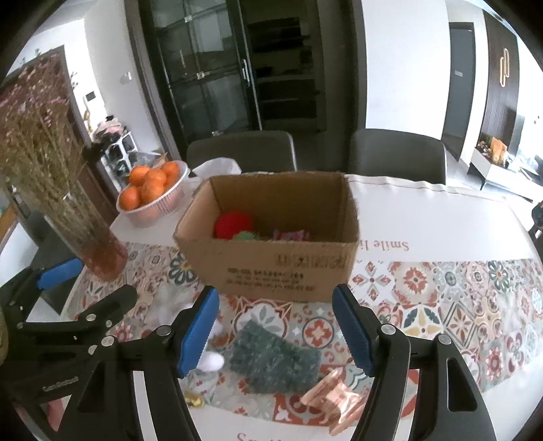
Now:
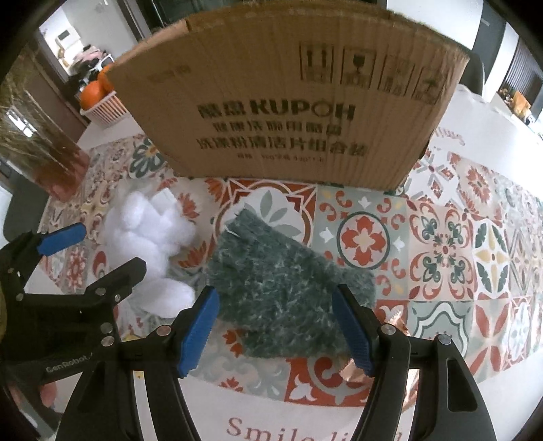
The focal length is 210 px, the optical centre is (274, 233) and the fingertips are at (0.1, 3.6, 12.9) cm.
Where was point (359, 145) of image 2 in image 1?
[310, 286]
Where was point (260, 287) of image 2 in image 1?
[259, 356]
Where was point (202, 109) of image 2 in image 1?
[229, 269]
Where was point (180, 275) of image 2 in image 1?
[212, 350]
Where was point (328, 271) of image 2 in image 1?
[293, 350]
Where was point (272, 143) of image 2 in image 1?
[265, 285]
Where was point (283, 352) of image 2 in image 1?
[270, 389]
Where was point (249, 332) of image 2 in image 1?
[252, 379]
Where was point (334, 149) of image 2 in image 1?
[297, 288]
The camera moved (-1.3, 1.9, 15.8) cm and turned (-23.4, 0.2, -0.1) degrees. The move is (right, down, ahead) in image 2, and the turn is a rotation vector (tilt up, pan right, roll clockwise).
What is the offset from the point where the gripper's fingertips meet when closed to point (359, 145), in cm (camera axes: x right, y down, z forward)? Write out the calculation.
Match in image 1: (310, 286)
Lens distortion: too large to triangulate
Estimated depth ≈ 13.2 cm
Right of the camera ≈ 6.1 cm
Down from the camera ≈ -6.3 cm
Offset = (right, down, depth) - fingertips = (6.1, -6.3, 13.2) - (0.1, 3.6, 12.9) = (6.0, -9.9, 0.3) cm
Between the fingers? no
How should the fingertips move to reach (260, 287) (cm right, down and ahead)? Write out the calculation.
Match in image 1: (259, 356)
Lens distortion: too large to triangulate
Estimated depth ≈ 13.9 cm
Right of the camera = (x - centre x) * depth / focal length = (260 - 274) * 13.9 / 210 = -0.9 cm
Down from the camera = (y - centre y) * depth / focal length = (287 - 233) * 13.9 / 210 = 3.6 cm
Offset = (right, down, depth) - fingertips = (-0.9, 3.6, 13.9) - (0.1, 3.6, 12.9) = (-1.0, 0.0, 1.0) cm
Between the fingers? maybe
